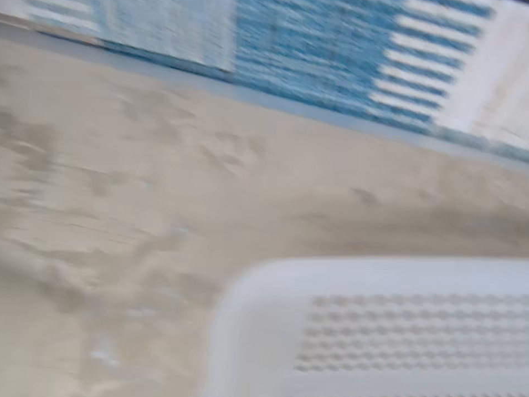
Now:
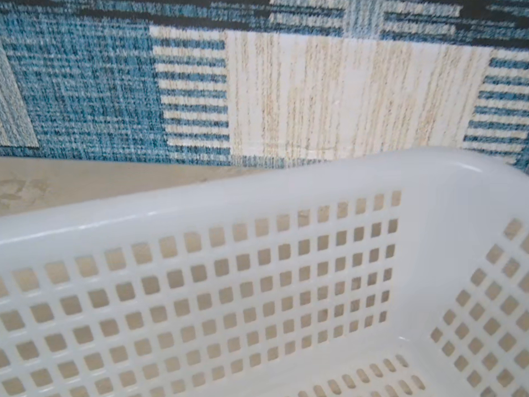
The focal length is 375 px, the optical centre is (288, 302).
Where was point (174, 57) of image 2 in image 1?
[425, 13]
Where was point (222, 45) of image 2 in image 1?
[489, 13]
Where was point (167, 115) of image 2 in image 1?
[385, 70]
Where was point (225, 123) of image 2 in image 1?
[444, 92]
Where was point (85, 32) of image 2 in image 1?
out of view
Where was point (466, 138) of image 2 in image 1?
out of view
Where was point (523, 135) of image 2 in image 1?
out of view
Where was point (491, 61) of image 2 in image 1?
out of view
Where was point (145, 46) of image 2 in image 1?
out of view
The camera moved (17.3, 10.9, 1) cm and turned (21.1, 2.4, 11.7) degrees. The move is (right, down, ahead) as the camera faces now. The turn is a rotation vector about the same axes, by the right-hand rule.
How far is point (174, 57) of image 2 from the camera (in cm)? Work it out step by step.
Match in image 1: (425, 13)
Lens distortion: small, but non-square pixels can throw off triangulation
Depth by eye ≈ 36.1 cm
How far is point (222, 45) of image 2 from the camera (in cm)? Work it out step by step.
Match in image 1: (489, 13)
Lens distortion: small, but non-square pixels can throw off triangulation
Depth by eye ≈ 35.5 cm
